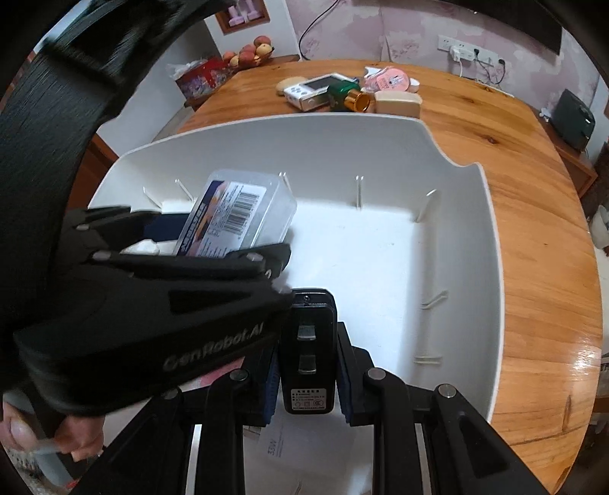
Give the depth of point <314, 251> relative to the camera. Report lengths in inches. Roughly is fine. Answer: ~7 in
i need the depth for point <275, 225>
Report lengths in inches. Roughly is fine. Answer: ~5 in
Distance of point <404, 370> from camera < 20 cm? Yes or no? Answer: yes
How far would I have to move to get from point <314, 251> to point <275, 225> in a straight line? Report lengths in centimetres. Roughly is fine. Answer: ~6 cm
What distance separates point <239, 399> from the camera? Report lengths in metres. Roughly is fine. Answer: ~0.07 m
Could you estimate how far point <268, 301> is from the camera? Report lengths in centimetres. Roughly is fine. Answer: ~7 cm
